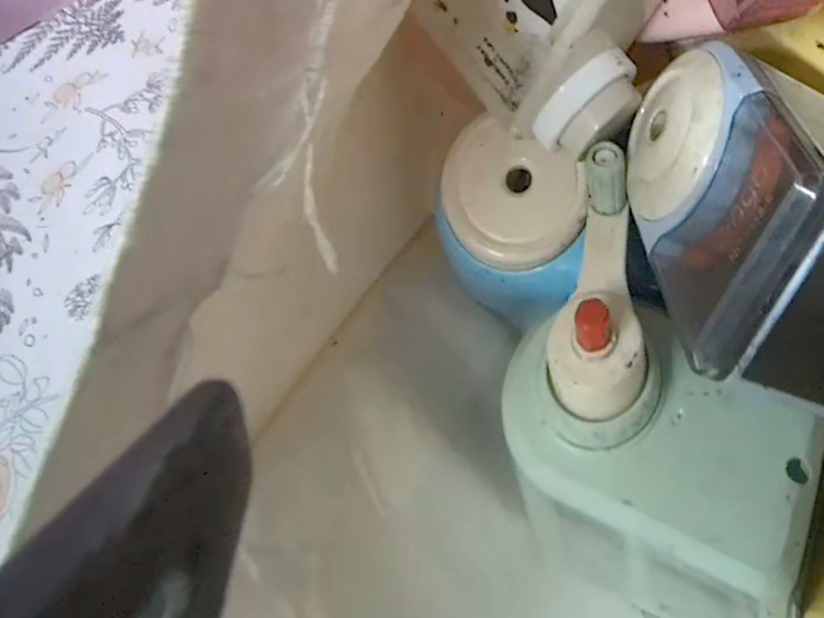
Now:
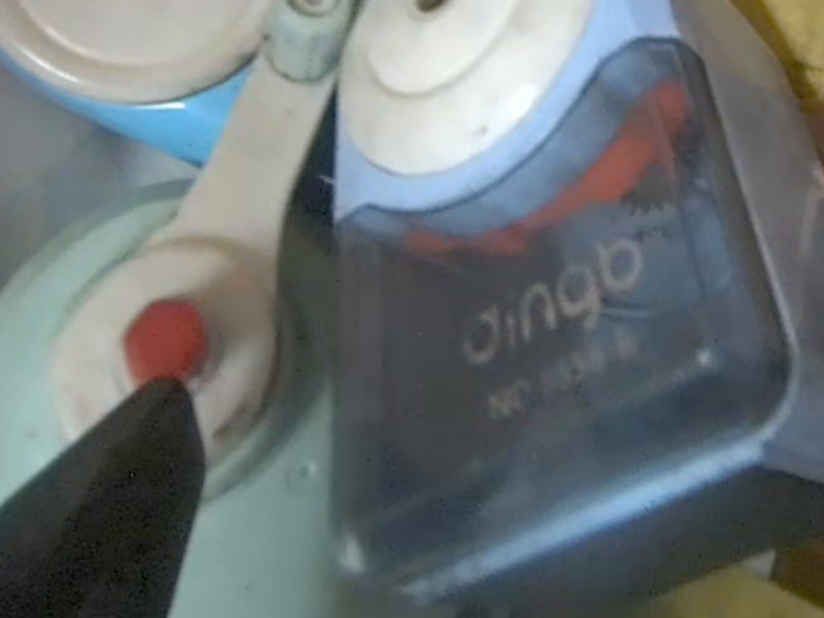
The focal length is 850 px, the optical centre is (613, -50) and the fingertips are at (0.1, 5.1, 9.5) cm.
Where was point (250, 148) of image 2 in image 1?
[598, 252]
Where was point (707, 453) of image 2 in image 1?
[818, 237]
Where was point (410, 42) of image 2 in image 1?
[652, 156]
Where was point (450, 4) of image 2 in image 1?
[665, 130]
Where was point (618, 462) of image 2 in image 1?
[788, 261]
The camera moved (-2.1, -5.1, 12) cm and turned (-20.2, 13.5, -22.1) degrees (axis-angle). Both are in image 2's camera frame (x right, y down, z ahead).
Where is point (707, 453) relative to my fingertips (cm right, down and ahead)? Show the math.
Match in image 1: (818, 237)
Lens distortion: small
Without the rotation = (818, 237) rotated by (20.2, -13.5, 22.1) degrees = (553, -55)
Parallax in y = -55 - 453 = -508 px
Pixels from centre = -55 - (-50) = -5 px
Depth = (focal length * move down - pixels from centre * move ahead) / parallax = (850 * (-5.1) - (-5) * 12) / (-508) = (-4335 - (-60)) / (-508) = -4275 / (-508) = 8.4 cm
Right of the camera ~ 0.9 cm
Down from the camera ~ 4.7 cm
From the fingertips = (right, down, depth) - fingertips = (0.9, 4.7, 8.4) - (0.1, 5.1, 9.5) = (0.8, -0.4, -1.1) cm
Would the fingertips close on that exact spot? yes
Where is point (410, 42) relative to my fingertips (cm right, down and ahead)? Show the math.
Match in image 1: (652, 156)
Lens distortion: small, but non-square pixels can throw off triangulation
Depth by eye ~ 11.6 cm
Right of the camera = (x - centre x) * depth / focal length = (410 - 613) * 11.6 / 850 = -2.8 cm
Down from the camera = (y - centre y) * depth / focal length = (42 - (-50)) * 11.6 / 850 = 1.3 cm
From the fingertips = (right, down, depth) - fingertips = (-2.8, 1.3, 11.6) - (0.1, 5.1, 9.5) = (-2.9, -3.8, 2.1) cm
Would the fingertips close on that exact spot? no
